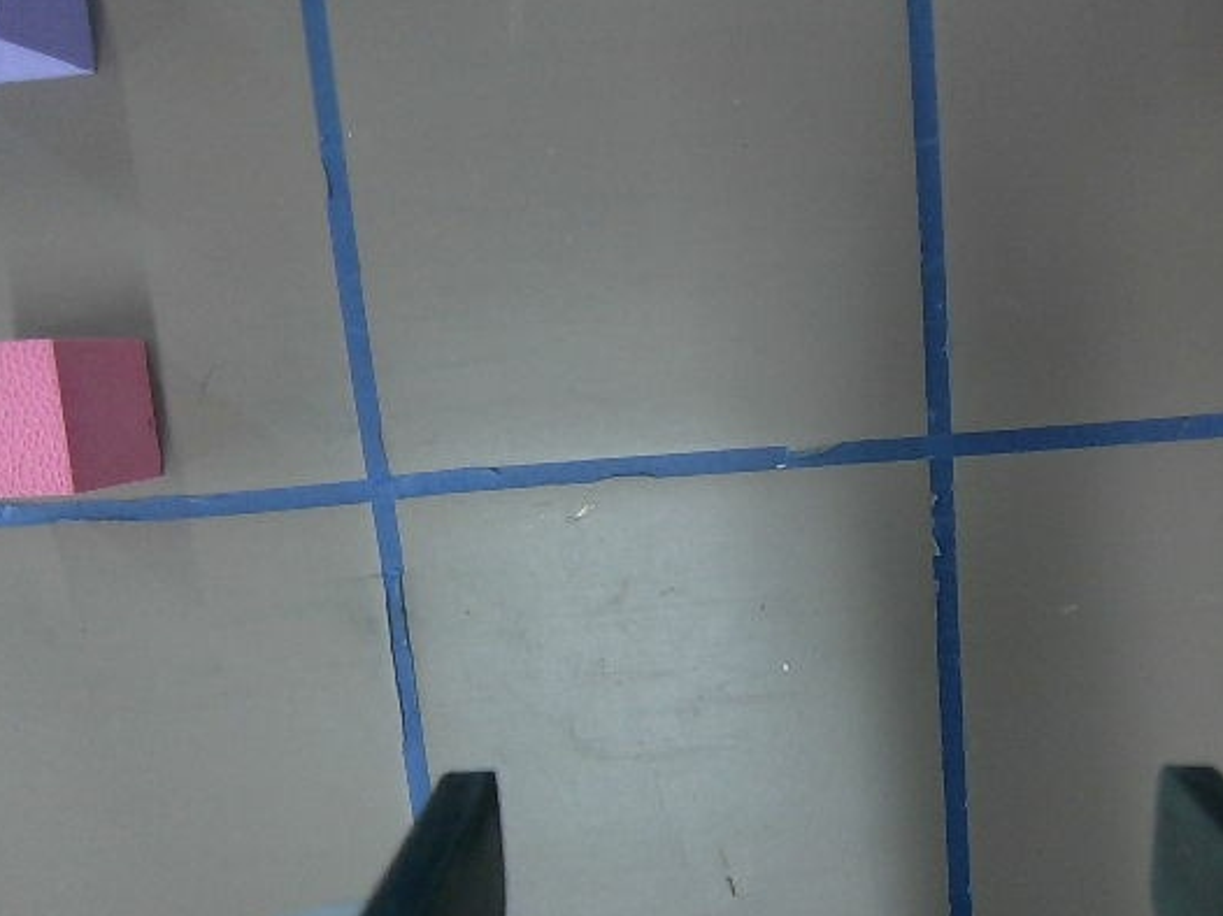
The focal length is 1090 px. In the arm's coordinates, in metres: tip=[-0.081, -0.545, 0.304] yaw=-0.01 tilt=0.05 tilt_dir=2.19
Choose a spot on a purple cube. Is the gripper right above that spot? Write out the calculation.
Purple cube: pixel (40, 38)
Going straight down, the gripper lands at: (817, 499)
Offset right in the picture ~ -0.294 m
Offset up in the picture ~ 0.186 m
Picture right, in the arm's axes = (cos(yaw), sin(yaw)) = (cos(-0.01), sin(-0.01)) = (1.000, -0.010)
Picture up, in the arm's axes = (-sin(yaw), cos(yaw)) = (0.010, 1.000)
Move = offset right * picture right + offset up * picture up = -0.294 * (1.000, -0.010) + 0.186 * (0.010, 1.000) = (-0.292, 0.189) m
New position = tip + move = (-0.081, -0.545) + (-0.292, 0.189) = (-0.373, -0.356) m
Distance to move = sqrt((-0.292)**2 + 0.189**2) = 0.348 m
Lined up (within 0.02 m)? 0.348 >= 0.02, so no
